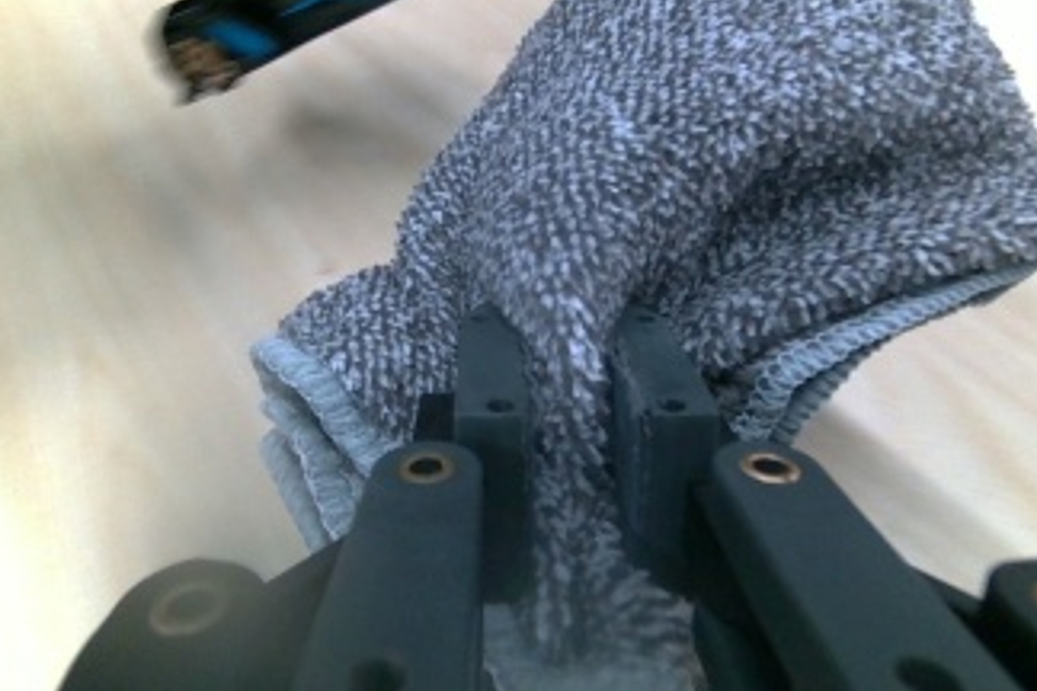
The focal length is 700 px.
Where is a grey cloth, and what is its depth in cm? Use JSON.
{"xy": [715, 206], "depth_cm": 9.3}
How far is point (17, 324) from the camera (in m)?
0.236
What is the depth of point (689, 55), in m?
0.098
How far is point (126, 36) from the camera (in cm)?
32.4
